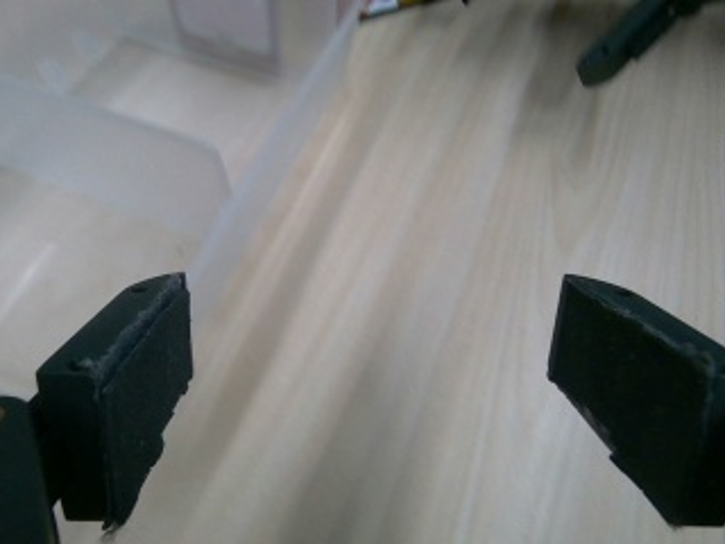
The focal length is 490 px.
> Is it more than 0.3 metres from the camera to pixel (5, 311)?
no
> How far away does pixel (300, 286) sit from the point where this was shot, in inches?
7.8 inches from the camera.
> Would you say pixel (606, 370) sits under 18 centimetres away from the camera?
yes
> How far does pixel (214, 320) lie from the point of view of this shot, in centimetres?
Maybe 18.7 centimetres.
